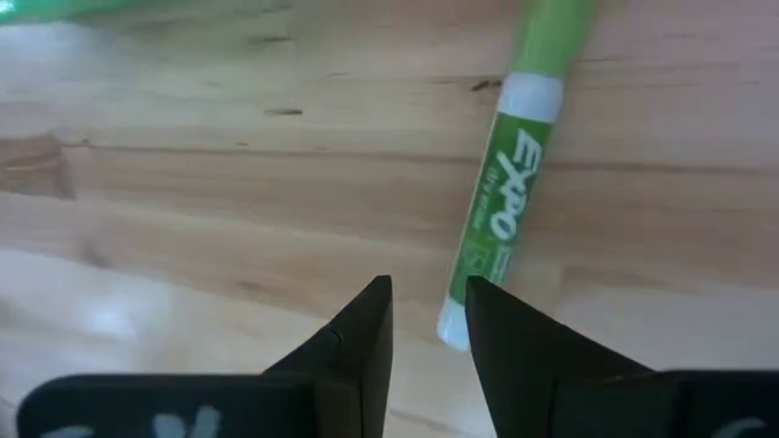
the green marker at column 502, row 208 left/right from fingers:
right 2.2 cm
camera depth of the green marker at column 502, row 208:
11.4 cm
